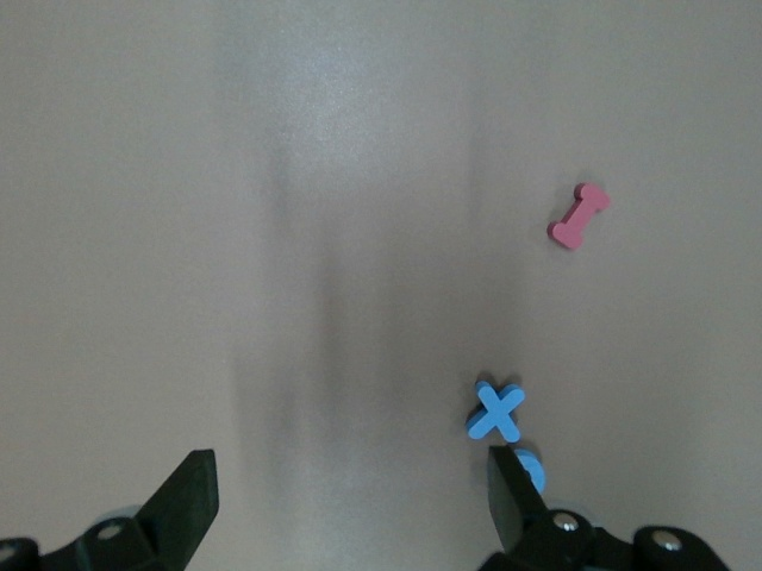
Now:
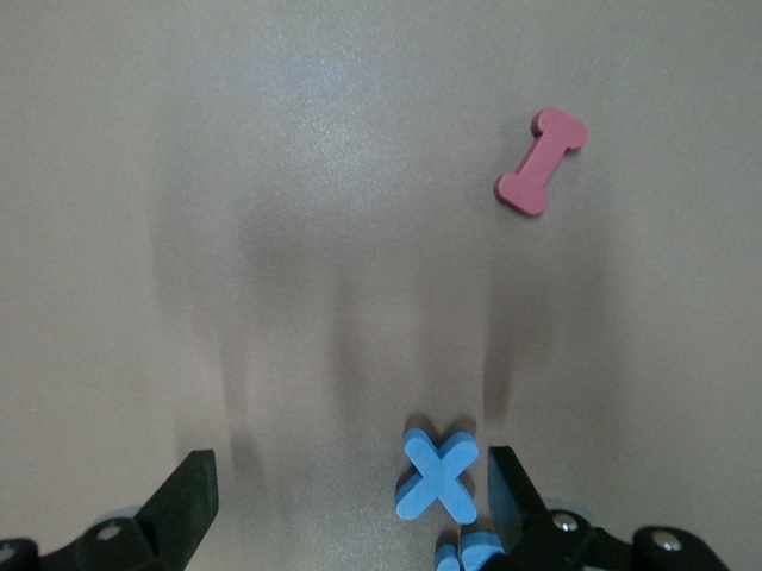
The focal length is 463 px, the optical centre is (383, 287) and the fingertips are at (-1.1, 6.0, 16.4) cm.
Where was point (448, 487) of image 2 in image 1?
[503, 419]
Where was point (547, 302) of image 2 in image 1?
[575, 304]
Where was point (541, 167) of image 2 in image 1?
[579, 219]
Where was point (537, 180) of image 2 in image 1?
[576, 227]
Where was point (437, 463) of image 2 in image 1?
[497, 403]
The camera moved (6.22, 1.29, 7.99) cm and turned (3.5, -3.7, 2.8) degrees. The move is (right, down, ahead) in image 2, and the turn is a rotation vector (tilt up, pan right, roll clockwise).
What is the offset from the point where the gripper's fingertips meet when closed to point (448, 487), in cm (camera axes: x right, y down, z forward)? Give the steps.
Match in image 1: (503, 419)
Lens distortion: small
Without the rotation = (503, 419) rotated by (-3.5, 3.7, -2.8) degrees = (546, 446)
Shift in x = 546 - 448 = 98 px
Pixels from centre = 546 - 383 = 163 px
Depth = (focal length * move right - pixels from centre * move ahead) / shift = (463 * 6.22 - 163 * 7.99) / 98 = (2879.86 - 1302.37) / 98 = 1577.49 / 98 = 16.1 cm
Right of the camera = (x - centre x) * depth / focal length = (448 - 383) * 16.1 / 463 = 2.3 cm
Down from the camera = (y - centre y) * depth / focal length = (487 - 287) * 16.1 / 463 = 7.0 cm
Offset = (right, down, depth) - fingertips = (2.3, 7.0, 16.1) - (-1.1, 6.0, 16.4) = (3.4, 1.0, -0.3) cm
Between the fingers? maybe
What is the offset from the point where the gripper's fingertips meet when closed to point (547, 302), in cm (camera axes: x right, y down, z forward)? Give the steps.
Match in image 1: (575, 304)
Lens distortion: small
Without the rotation = (575, 304) rotated by (-3.5, 3.7, -2.8) degrees = (613, 323)
Shift in x = 613 - 547 = 66 px
Pixels from centre = 613 - 383 = 230 px
Depth = (focal length * move right - pixels from centre * move ahead) / shift = (463 * 6.22 - 230 * 7.99) / 66 = (2879.86 - 1837.7) / 66 = 1042.16 / 66 = 15.8 cm
Right of the camera = (x - centre x) * depth / focal length = (547 - 383) * 15.8 / 463 = 5.6 cm
Down from the camera = (y - centre y) * depth / focal length = (302 - 287) * 15.8 / 463 = 0.5 cm
Offset = (right, down, depth) - fingertips = (5.6, 0.5, 15.8) - (-1.1, 6.0, 16.4) = (6.7, -5.5, -0.6) cm
Between the fingers? no
